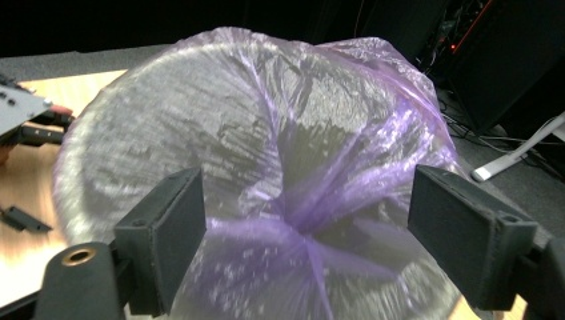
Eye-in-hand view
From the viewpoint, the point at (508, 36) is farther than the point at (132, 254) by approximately 136.8 cm.
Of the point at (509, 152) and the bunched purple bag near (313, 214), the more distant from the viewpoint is the point at (509, 152).
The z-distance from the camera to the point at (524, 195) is 148.1 cm.
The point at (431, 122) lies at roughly 19.6 cm from the camera.
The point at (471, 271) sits 7.1 cm from the camera.
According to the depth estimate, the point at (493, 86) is 148.3 cm from the camera.
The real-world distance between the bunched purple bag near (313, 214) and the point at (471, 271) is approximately 11.6 cm.
